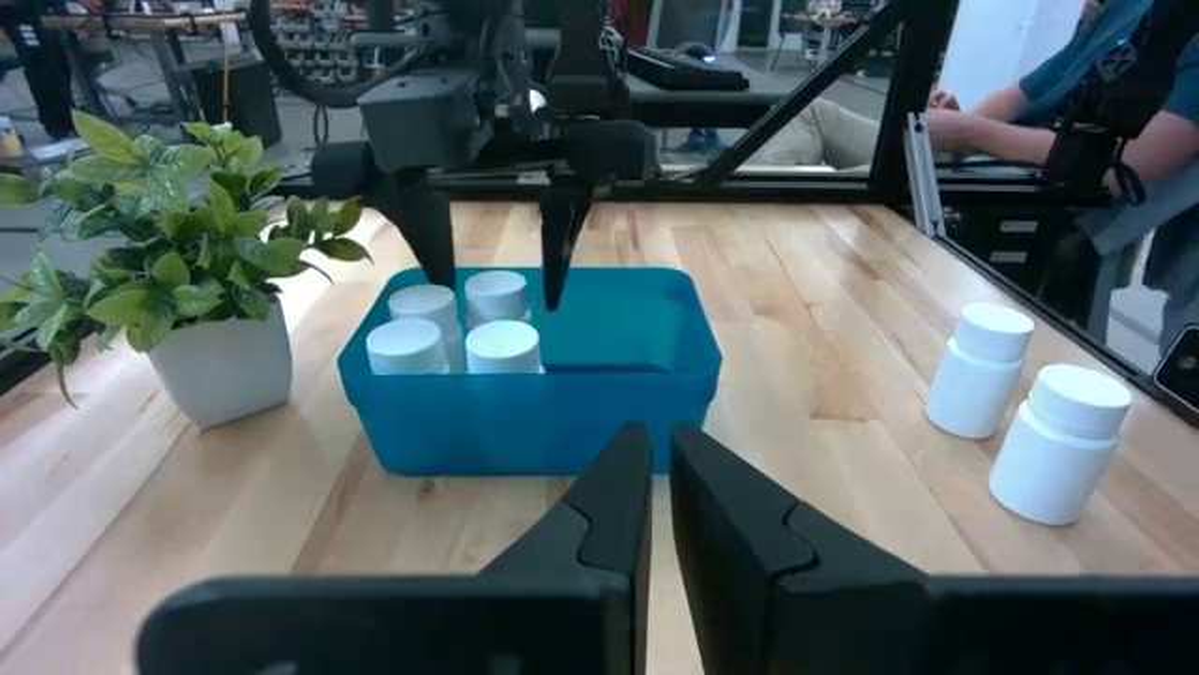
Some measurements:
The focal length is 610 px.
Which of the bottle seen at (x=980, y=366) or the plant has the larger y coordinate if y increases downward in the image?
the bottle
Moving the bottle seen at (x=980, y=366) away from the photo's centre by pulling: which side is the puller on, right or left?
right
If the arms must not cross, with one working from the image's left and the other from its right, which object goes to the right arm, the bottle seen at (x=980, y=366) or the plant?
the bottle
